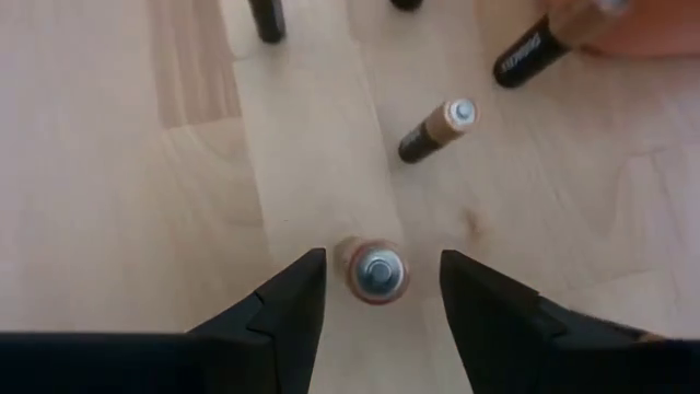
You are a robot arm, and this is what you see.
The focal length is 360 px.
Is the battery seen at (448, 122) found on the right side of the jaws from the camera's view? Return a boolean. true
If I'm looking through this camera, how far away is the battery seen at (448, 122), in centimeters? 8.6
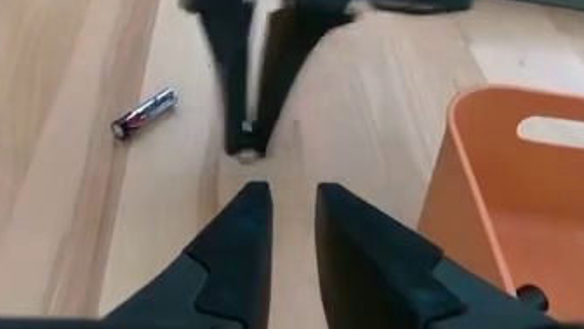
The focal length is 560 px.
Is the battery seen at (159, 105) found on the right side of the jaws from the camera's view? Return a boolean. false
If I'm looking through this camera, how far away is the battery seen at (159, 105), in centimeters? 31.6
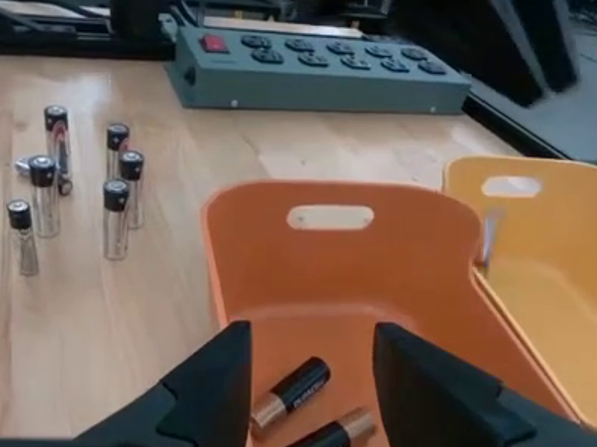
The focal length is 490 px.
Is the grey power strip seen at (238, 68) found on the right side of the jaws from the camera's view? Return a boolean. false
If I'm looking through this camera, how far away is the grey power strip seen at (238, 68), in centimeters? 45.2
